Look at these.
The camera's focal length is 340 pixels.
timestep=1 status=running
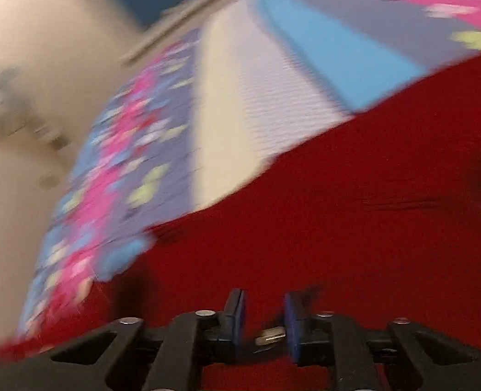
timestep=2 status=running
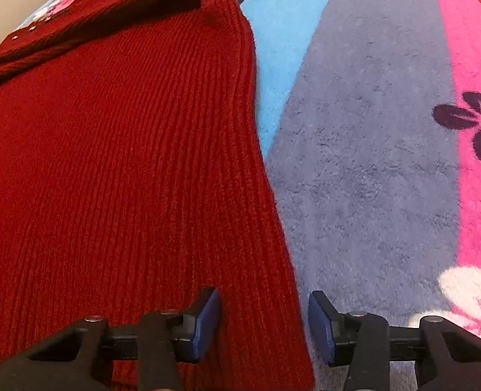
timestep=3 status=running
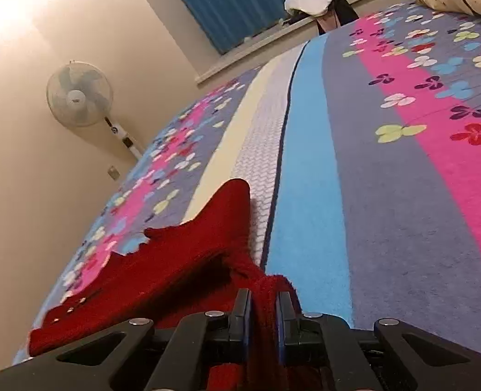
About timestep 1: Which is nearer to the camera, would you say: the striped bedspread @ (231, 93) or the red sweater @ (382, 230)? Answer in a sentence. In the depth comparison of the striped bedspread @ (231, 93) and the red sweater @ (382, 230), the closer one is the red sweater.
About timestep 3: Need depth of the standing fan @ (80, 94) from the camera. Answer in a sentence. The estimated depth of the standing fan @ (80, 94) from the camera is 186.1 centimeters.
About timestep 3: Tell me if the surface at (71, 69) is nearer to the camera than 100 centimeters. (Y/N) N
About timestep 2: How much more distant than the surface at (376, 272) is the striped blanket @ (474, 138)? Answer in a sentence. From the camera, the striped blanket @ (474, 138) is more distant than the surface at (376, 272) by 2.8 centimeters.
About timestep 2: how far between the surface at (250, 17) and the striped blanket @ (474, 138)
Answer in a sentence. The striped blanket @ (474, 138) lies at a distance from the surface at (250, 17) of about 24.3 centimeters.
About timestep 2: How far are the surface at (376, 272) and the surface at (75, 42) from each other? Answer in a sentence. distance from the surface at (376, 272) to the surface at (75, 42) is roughly 42.4 centimeters
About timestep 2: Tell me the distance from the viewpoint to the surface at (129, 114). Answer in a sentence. The range from the camera to the surface at (129, 114) is 25.4 centimeters.
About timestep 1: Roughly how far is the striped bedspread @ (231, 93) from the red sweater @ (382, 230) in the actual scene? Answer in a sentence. The striped bedspread @ (231, 93) and the red sweater @ (382, 230) are 42.0 centimeters apart.
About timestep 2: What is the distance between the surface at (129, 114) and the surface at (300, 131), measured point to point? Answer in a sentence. The real-world distance between the surface at (129, 114) and the surface at (300, 131) is approximately 13.1 centimeters.
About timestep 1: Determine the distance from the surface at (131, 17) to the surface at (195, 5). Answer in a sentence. Measured in 3D, the distance from the surface at (131, 17) to the surface at (195, 5) is 76.3 centimeters.
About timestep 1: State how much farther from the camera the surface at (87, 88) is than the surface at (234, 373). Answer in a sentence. Depth-wise, the surface at (87, 88) exceeds the surface at (234, 373) by 158.3 centimeters.
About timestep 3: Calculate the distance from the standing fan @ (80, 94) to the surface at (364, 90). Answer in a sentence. Going straight from the standing fan @ (80, 94) to the surface at (364, 90) covers 176.0 centimeters.
